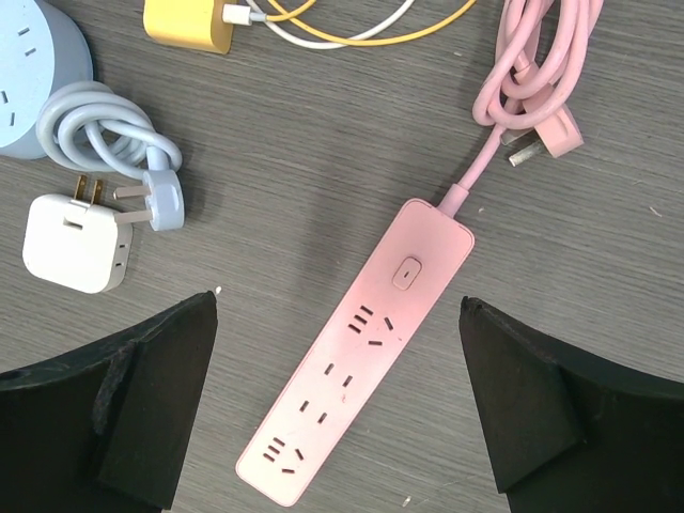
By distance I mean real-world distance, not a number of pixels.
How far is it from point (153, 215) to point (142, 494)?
0.183 m

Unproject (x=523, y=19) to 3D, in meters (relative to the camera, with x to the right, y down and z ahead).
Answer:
(0.085, -0.113, 0.197)

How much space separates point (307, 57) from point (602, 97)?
0.171m

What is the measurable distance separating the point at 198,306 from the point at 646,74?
0.851 feet

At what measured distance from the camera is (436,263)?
0.228 metres

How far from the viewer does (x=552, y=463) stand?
0.082m

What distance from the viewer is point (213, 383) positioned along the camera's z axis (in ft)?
0.926

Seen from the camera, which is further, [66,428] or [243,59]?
[243,59]

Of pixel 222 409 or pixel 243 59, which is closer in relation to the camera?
pixel 243 59

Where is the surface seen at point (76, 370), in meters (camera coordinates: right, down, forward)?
(-0.051, 0.022, 0.079)

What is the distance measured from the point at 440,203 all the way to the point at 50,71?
235 mm

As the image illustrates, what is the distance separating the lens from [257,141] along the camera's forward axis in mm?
261

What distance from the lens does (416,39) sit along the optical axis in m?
0.241

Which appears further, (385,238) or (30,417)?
(385,238)

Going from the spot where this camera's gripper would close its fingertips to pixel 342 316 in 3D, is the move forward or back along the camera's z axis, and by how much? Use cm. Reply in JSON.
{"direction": "forward", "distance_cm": 8.8}

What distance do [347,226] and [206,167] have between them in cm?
9.8

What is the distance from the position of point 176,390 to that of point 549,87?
0.690 ft

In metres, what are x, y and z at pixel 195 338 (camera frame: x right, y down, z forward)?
(-0.046, 0.025, 0.129)

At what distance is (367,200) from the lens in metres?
0.255

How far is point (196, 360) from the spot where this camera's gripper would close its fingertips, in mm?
50

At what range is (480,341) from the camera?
127 millimetres

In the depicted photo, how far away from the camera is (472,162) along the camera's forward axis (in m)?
0.244

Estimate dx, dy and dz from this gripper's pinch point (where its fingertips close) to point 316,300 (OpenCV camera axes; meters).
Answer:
(-0.014, 0.010, 0.117)

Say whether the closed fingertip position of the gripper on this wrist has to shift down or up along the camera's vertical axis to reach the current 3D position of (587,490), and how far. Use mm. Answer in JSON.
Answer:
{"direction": "down", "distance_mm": 23}

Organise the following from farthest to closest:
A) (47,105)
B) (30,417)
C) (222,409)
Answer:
1. (222,409)
2. (47,105)
3. (30,417)

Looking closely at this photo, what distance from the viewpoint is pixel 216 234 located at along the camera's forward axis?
0.888 ft

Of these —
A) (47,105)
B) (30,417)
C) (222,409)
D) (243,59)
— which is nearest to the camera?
(30,417)
